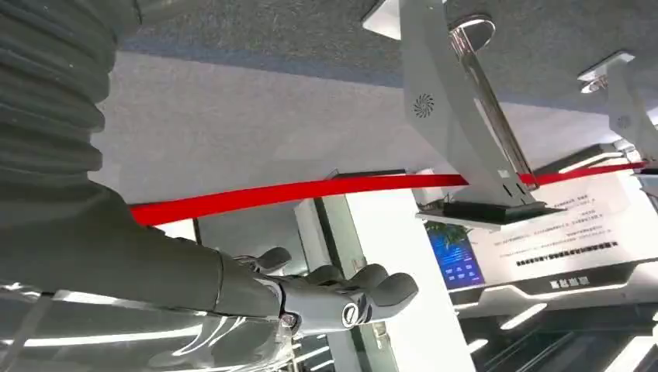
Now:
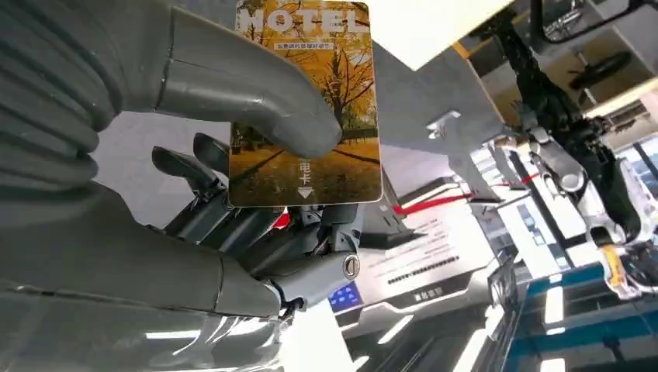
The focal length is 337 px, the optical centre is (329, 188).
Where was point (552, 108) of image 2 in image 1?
out of view
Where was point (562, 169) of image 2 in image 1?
out of view
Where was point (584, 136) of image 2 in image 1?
out of view
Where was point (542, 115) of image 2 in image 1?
out of view
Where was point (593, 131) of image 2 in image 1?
out of view
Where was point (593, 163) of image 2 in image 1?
out of view
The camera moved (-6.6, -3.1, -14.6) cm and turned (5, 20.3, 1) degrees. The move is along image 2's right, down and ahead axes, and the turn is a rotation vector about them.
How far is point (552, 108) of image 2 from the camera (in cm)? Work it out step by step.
Same point in image 1: out of view, so can't triangulate
Depth ≈ 177.6 cm
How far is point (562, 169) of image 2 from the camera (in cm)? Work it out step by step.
Same point in image 1: out of view, so can't triangulate
Depth ≈ 159.6 cm
